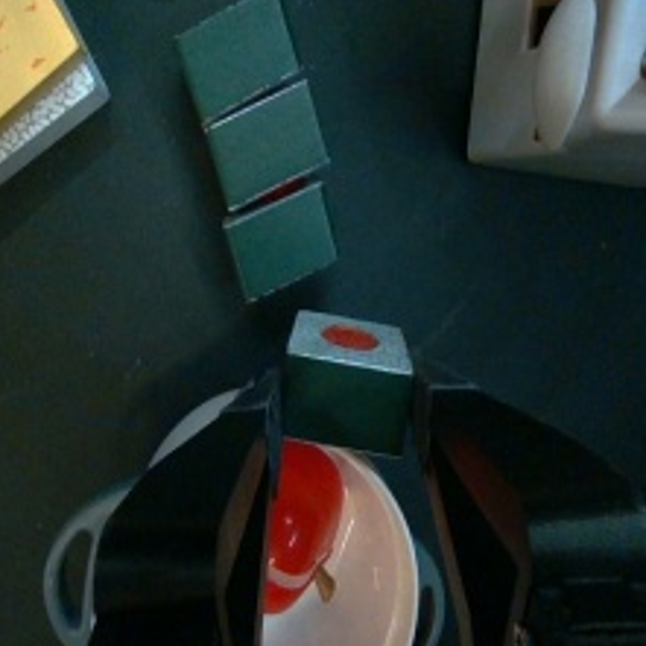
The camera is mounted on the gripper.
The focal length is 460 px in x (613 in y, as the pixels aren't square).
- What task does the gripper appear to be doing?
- Picking up or moving a block
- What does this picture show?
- A gripper holds a green block with a red dot on its pale top above a dark surface, with more green blocks, a pot holding a red object, and a white appliance-like item nearby.
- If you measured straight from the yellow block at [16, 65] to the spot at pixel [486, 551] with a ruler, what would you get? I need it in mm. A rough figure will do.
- 166 mm
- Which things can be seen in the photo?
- Green blocks, gripper, pot, red fruit-like object, white device, yellow-topped item
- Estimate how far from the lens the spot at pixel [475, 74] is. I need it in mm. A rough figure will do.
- 194 mm
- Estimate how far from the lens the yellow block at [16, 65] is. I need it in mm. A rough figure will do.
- 138 mm
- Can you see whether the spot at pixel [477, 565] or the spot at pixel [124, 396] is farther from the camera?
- The spot at pixel [124, 396]
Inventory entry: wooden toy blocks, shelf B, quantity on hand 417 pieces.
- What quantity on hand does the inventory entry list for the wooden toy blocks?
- 417 pieces
